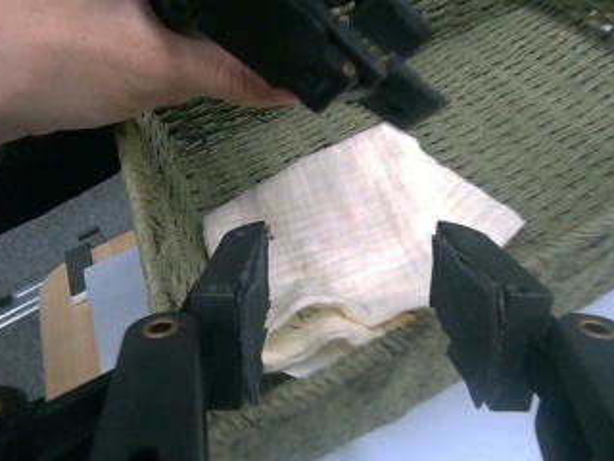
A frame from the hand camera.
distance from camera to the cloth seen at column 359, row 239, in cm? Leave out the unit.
25.7
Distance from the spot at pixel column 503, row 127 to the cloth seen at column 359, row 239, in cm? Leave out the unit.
15.0
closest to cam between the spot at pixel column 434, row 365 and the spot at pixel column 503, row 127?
spot at pixel column 434, row 365
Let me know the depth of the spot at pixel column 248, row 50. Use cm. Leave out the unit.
13.9
